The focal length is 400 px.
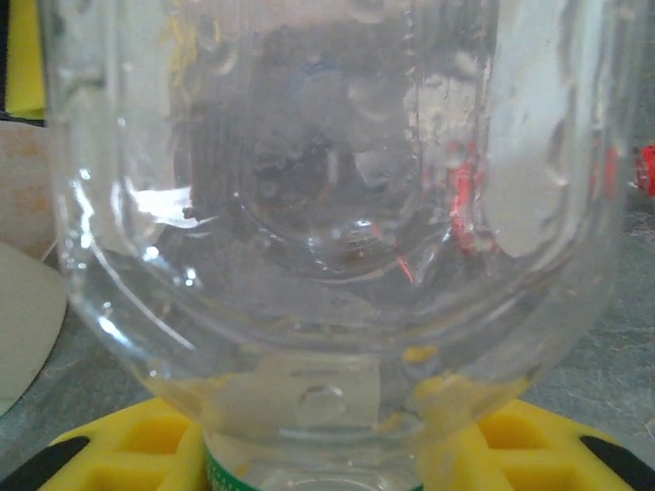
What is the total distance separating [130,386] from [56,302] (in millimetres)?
199

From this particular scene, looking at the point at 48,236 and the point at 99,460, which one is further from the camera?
the point at 48,236

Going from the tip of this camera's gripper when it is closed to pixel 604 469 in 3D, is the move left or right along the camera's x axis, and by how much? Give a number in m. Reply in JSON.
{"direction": "right", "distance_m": 0.038}

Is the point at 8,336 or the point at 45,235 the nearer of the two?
the point at 8,336

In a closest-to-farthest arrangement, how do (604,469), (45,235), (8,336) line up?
(604,469) < (8,336) < (45,235)

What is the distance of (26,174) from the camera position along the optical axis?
0.66m

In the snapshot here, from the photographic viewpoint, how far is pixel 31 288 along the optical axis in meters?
0.48

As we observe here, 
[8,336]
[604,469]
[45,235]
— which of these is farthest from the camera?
[45,235]

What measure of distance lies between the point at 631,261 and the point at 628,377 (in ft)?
0.24

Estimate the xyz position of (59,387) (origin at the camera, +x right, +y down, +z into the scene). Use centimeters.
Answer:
(-30.1, 16.1, 43.8)

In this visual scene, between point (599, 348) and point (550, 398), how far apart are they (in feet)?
0.14

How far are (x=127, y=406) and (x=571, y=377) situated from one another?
1.225 ft

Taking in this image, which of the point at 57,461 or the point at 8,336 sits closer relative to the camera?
the point at 57,461

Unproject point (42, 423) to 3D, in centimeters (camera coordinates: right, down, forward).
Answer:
(-30.8, 19.4, 42.2)

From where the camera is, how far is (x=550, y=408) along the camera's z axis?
0.23 m

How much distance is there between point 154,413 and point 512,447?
0.212 feet

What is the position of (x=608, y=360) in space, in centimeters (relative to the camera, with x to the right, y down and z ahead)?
(15.8, 6.7, 22.5)

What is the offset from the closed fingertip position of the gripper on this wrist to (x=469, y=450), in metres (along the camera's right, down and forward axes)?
(0.021, -0.003, -0.032)

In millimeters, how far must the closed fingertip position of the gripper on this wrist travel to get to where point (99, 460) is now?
50

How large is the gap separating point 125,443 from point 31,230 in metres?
0.78

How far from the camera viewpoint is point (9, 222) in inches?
25.81

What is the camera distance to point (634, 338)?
22.5cm

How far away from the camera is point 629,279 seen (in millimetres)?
240

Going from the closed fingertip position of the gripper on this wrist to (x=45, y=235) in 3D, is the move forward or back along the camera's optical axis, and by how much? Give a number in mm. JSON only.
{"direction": "forward", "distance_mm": 600}

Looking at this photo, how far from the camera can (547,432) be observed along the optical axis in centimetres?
6.5

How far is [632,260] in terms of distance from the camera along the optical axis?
245mm

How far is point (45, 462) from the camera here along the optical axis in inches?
2.24
